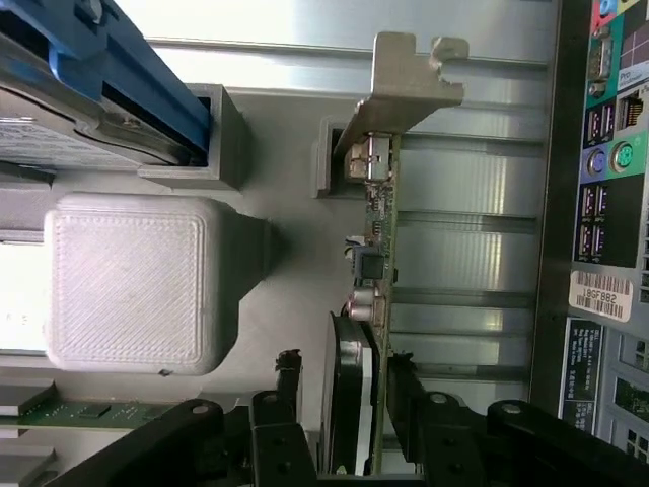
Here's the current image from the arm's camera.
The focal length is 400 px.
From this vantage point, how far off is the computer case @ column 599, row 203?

17.5cm

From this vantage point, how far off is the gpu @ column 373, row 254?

13.3cm

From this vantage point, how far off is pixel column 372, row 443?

12.9cm

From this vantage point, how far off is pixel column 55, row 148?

13.2cm

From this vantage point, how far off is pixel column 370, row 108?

8.9cm

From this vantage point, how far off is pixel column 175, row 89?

12.2cm

